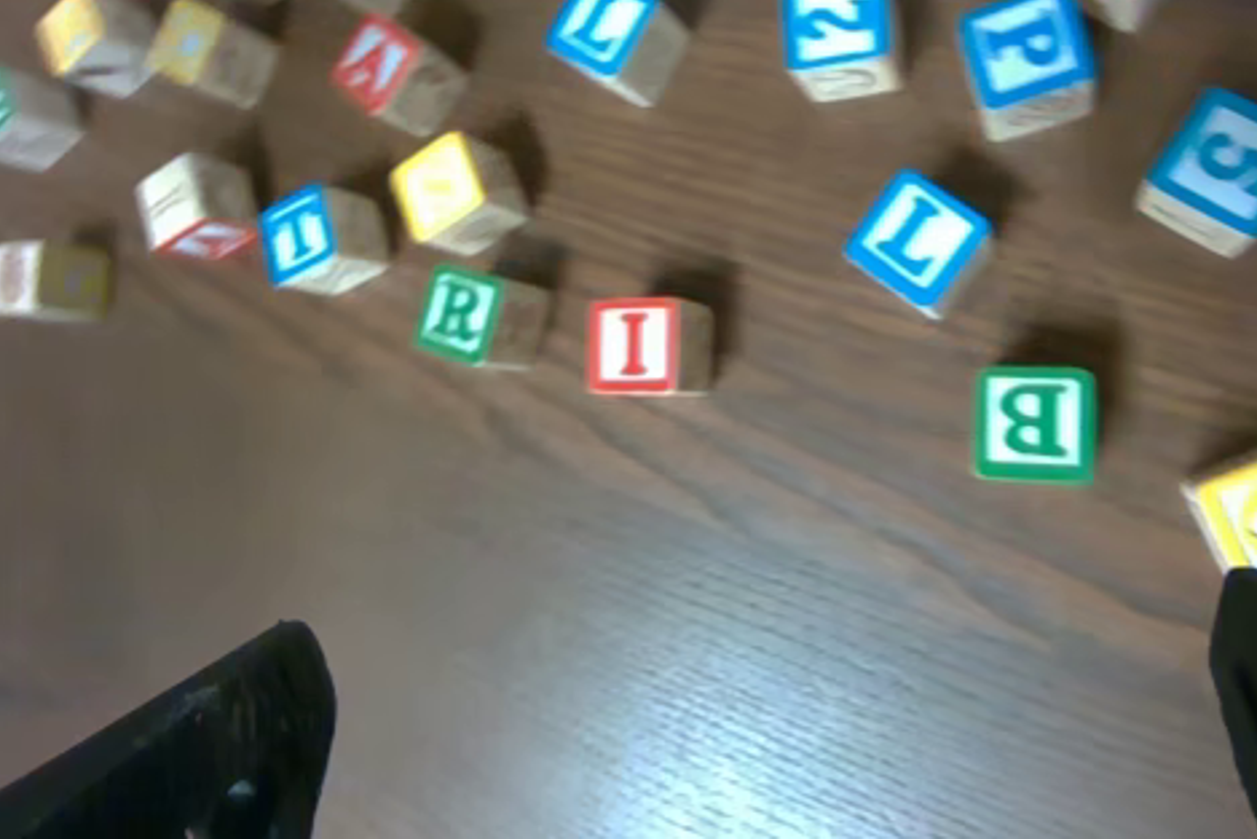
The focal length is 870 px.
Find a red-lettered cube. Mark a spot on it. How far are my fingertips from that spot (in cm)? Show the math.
Where the fingertips would meet: pixel (740, 671), depth ≈ 9.5 cm
Red-lettered cube: pixel (652, 333), depth ≈ 27.0 cm
Forward = object depth - fingertip depth = 27.0 - 9.5 = 17.5 cm
Right of the fingertips ≈ -2.8 cm
Down from the fingertips ≈ -4.1 cm
Total distance = √(forward² + right² + down²) = √(17.5² + (-2.8)² + (-4.1)²) = 18.2 cm
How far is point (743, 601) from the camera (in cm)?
28.6
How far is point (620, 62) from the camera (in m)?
0.28
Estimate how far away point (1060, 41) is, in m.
0.24
